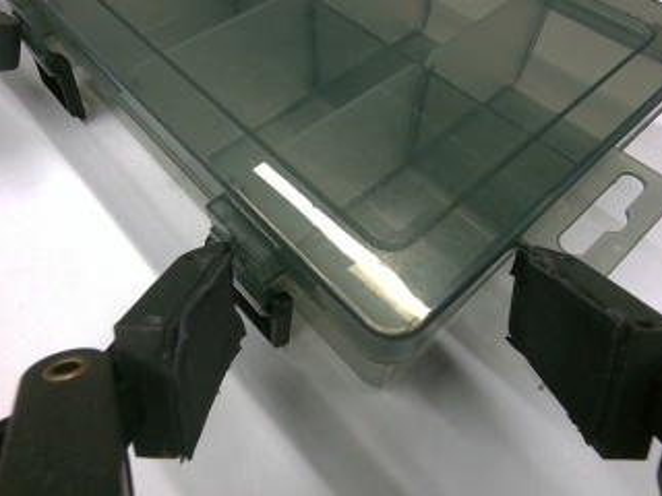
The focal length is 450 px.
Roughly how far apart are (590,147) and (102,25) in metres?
0.123

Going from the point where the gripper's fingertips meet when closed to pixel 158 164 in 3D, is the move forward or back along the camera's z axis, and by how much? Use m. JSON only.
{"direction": "forward", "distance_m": 0.045}

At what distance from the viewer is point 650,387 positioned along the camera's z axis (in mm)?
63

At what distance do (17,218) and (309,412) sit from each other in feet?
0.372

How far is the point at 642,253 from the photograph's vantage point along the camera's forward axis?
13.9cm

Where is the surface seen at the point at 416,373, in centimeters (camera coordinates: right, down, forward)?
(2.3, 3.3, 11.9)

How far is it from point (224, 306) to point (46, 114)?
0.140 meters

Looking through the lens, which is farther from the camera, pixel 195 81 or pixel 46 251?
pixel 46 251

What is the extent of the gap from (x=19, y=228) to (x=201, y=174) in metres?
0.090

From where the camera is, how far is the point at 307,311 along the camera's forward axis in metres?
0.096

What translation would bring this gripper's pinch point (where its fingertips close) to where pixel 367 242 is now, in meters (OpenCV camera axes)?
(-0.003, -0.007, -0.026)

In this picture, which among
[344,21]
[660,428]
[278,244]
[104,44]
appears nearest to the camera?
[660,428]

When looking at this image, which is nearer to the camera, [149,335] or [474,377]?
[149,335]

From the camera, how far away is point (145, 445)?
0.061 meters

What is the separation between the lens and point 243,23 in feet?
0.387

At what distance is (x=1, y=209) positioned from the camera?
14.8 cm

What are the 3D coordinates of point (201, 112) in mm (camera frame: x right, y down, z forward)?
(-27, -29, 95)

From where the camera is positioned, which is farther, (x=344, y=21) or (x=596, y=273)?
(x=344, y=21)

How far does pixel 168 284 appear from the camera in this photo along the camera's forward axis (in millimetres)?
74

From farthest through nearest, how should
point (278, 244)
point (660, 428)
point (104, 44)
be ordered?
point (104, 44) → point (278, 244) → point (660, 428)

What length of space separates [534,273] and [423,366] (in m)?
0.049

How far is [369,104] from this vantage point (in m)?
0.099

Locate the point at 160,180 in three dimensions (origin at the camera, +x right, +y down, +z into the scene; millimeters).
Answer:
(-58, -23, 154)

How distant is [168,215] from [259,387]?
0.211 feet

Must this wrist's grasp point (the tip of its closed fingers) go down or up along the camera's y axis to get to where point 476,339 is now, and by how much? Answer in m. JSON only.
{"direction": "down", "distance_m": 0.019}

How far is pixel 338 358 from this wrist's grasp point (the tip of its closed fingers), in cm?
2.7

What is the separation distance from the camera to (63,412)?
0.052 m
